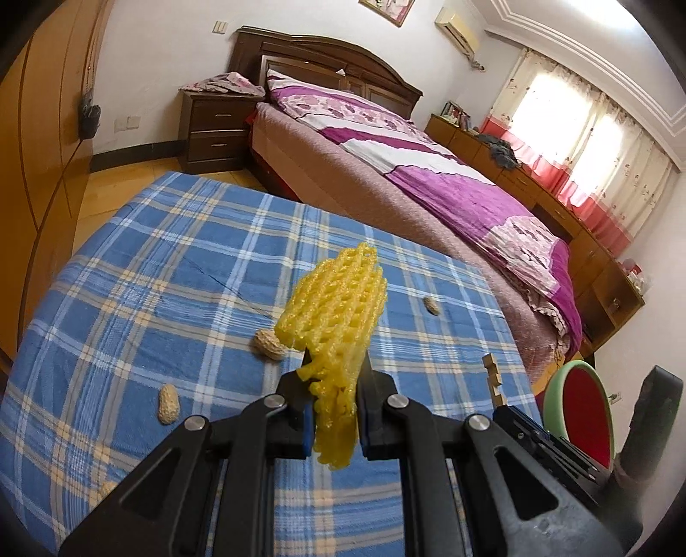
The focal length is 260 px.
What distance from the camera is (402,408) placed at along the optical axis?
0.238ft

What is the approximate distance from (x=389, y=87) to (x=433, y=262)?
253.5 centimetres

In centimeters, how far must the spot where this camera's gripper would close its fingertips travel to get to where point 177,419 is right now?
12.1

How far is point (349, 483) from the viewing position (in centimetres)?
14.4

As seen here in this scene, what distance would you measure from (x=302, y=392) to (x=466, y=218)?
0.865 meters

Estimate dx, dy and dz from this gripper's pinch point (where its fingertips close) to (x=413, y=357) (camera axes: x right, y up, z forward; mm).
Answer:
(73, -38, 117)

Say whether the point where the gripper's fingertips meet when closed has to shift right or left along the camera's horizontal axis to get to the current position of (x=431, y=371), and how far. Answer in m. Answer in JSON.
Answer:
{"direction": "right", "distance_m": 0.091}

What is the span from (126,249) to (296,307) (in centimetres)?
23.0

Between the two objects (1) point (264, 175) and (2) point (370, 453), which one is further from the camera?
(1) point (264, 175)

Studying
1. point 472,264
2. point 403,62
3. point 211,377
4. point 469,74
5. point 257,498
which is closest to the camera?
point 257,498

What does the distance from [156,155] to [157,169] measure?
176 millimetres

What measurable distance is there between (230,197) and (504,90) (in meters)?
3.710

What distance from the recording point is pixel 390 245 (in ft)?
1.240

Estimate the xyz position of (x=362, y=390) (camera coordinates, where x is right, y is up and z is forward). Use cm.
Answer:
(0.7, -3.5, 8.2)

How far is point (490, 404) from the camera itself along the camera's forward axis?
235 millimetres

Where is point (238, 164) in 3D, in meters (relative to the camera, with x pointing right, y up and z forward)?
(-0.653, 0.768, 1.485)

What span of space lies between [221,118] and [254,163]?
0.375m

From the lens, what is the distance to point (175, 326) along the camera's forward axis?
179 millimetres

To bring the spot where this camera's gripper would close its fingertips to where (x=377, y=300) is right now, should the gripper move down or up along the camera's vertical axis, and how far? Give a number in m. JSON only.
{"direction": "up", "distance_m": 0.027}

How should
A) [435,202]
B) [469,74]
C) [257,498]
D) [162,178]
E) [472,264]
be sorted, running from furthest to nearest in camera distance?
[469,74] → [435,202] → [472,264] → [162,178] → [257,498]

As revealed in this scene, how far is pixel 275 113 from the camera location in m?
1.225

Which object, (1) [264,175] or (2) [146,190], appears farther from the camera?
(1) [264,175]

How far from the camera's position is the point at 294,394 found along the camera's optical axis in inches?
3.10

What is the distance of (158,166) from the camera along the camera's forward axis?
1.283m

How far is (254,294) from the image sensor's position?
23.2cm

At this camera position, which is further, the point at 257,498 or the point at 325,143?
the point at 325,143

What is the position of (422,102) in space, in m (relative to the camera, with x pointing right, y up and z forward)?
(0.992, 2.192, 2.530)
